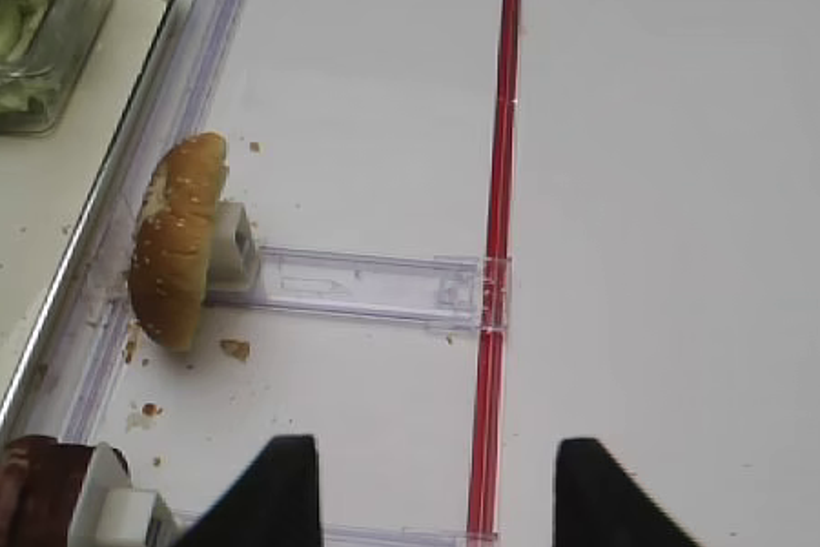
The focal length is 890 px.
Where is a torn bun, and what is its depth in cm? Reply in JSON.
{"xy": [175, 219], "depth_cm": 33.2}
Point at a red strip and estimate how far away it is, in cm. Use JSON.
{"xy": [483, 460], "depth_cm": 36.1}
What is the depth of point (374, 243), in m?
0.424
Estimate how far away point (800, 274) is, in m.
0.423
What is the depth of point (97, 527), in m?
0.293
